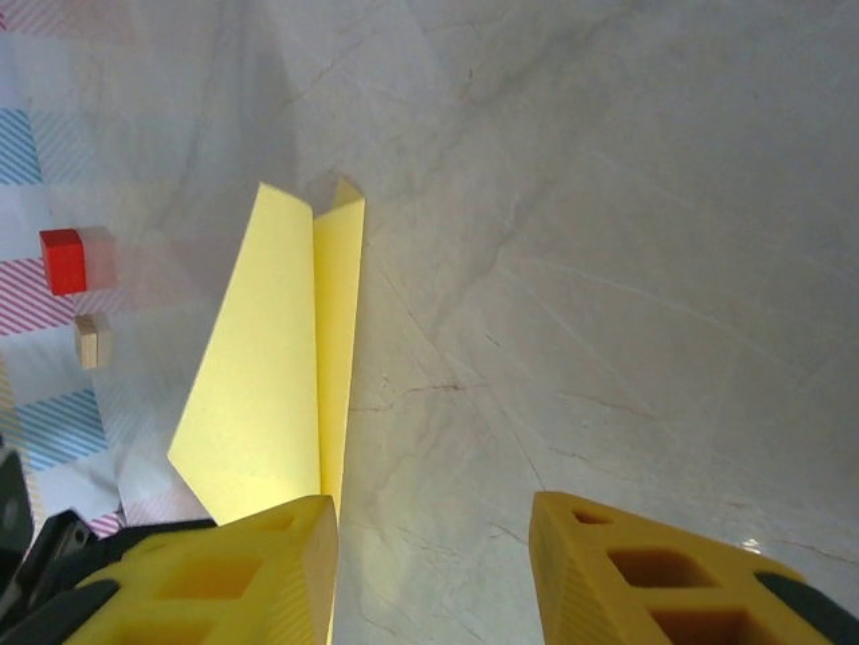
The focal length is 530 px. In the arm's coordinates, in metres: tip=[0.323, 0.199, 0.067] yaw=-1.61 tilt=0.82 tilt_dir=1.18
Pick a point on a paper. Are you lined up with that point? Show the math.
Paper: at (275, 389)
Where the gripper would land if it went straight down: (592, 431)
Gap right in the image: about -0.105 m
Gap up in the image: about -0.007 m (as if seen from straight overhead; perspective puts the point's pixel above the landing spot)
Image right, in the arm's axes = (cos(yaw), sin(yaw)) = (cos(-1.61), sin(-1.61)) = (-0.039, -0.999)
Image up, in the arm's axes = (-sin(yaw), cos(yaw)) = (0.999, -0.039)
Move = gap right * image right + gap up * image up = -0.105 * (-0.039, -0.999) + (-0.007) * (0.999, -0.039) = (-0.003, 0.105) m
New position = tip + move = (0.323, 0.199) + (-0.003, 0.105) = (0.320, 0.304) m
Distance to move = sqrt((-0.003)^2 + 0.105^2) = 0.105 m
Lined up (within 0.02 m)? 0.105 >= 0.02, so no
